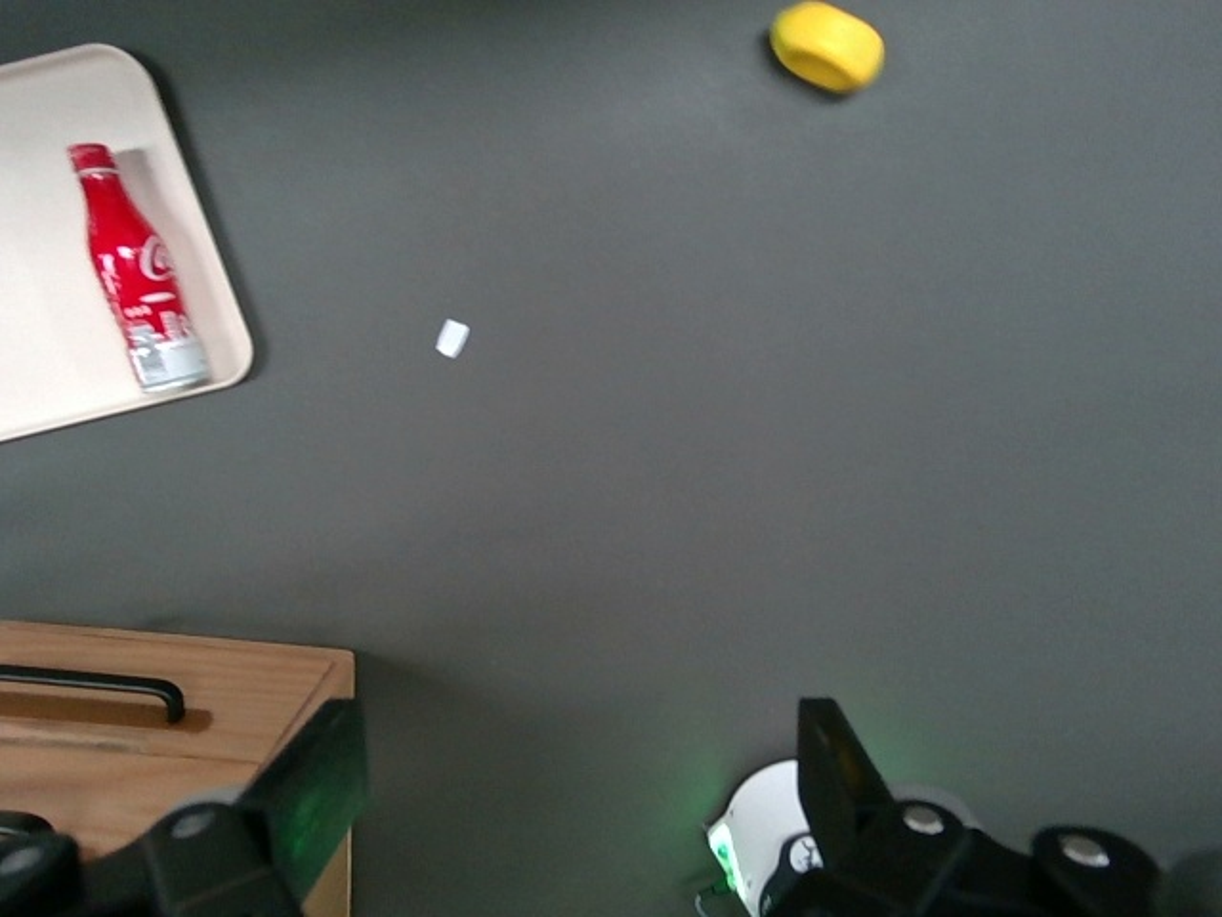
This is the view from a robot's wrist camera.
Of the right or left border of the picture, which does the tray located at (65, 373) sit nearer to?
=> left
The tray located at (65, 373) sits toward which compass direction, east or west, if this photo was taken with the camera level and looking south?
=> east
